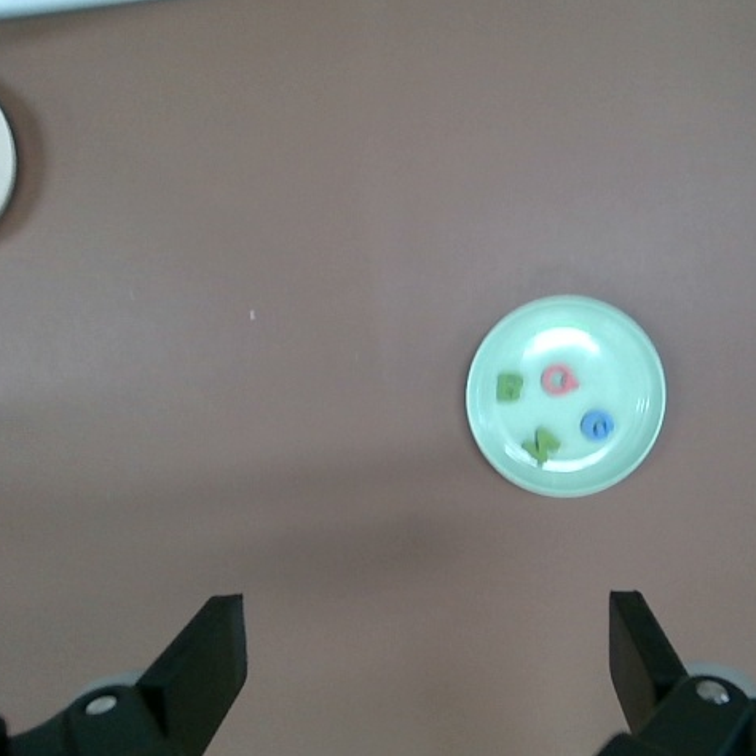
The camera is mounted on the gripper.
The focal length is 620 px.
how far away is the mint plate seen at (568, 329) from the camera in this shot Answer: Around 63 cm.
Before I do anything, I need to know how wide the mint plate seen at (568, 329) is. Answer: Around 20 cm.
